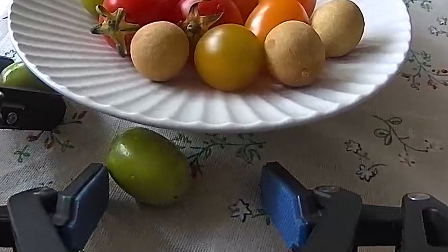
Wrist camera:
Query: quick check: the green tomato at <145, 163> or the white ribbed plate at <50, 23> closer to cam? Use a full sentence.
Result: In the depth comparison of the green tomato at <145, 163> and the white ribbed plate at <50, 23>, the closer one is the green tomato.
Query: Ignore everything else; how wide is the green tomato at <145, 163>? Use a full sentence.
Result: Edge to edge, the green tomato at <145, 163> spans 3.4 centimetres.
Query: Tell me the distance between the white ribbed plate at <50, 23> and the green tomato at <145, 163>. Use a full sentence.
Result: The real-world distance between the white ribbed plate at <50, 23> and the green tomato at <145, 163> is approximately 9.4 centimetres.
